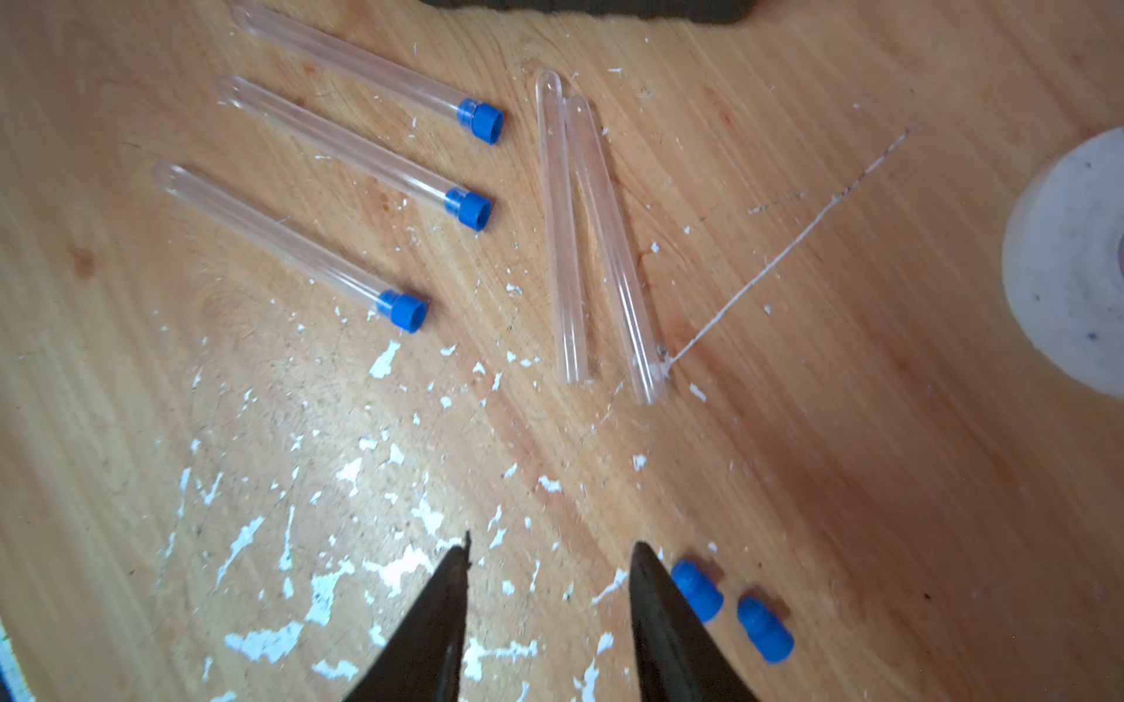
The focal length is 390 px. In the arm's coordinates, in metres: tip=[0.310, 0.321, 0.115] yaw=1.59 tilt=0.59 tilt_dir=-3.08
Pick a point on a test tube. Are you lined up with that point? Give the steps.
Test tube: at (322, 264)
Spot straight below the gripper: (558, 479)
Offset right in the image ≈ -0.125 m
Offset up in the image ≈ 0.101 m
Image right, in the arm's axes = (cos(yaw), sin(yaw)) = (cos(1.59), sin(1.59)) = (-0.019, 1.000)
Image up, in the arm's axes = (-sin(yaw), cos(yaw)) = (-1.000, -0.019)
Move = offset right * image right + offset up * image up = -0.125 * (-0.019, 1.000) + 0.101 * (-1.000, -0.019) = (-0.099, -0.127) m
Target = tip + move = (0.310, 0.321) + (-0.099, -0.127) = (0.211, 0.194) m
Distance to move = sqrt((-0.099)^2 + (-0.127)^2) = 0.161 m
Lined up (within 0.02 m)? 0.161 >= 0.02, so no
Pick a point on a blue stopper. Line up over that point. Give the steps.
Blue stopper: at (770, 637)
Spot straight below the gripper: (558, 479)
Offset right in the image ≈ 0.094 m
Offset up in the image ≈ -0.060 m
Image right, in the arm's axes = (cos(yaw), sin(yaw)) = (cos(1.59), sin(1.59)) = (-0.019, 1.000)
Image up, in the arm's axes = (-sin(yaw), cos(yaw)) = (-1.000, -0.019)
Move = offset right * image right + offset up * image up = 0.094 * (-0.019, 1.000) + (-0.060) * (-1.000, -0.019) = (0.058, 0.095) m
Target = tip + move = (0.310, 0.321) + (0.058, 0.095) = (0.368, 0.416) m
Distance to move = sqrt(0.058^2 + 0.095^2) = 0.111 m
Lined up before moving (within 0.02 m)? 0.111 >= 0.02, so no
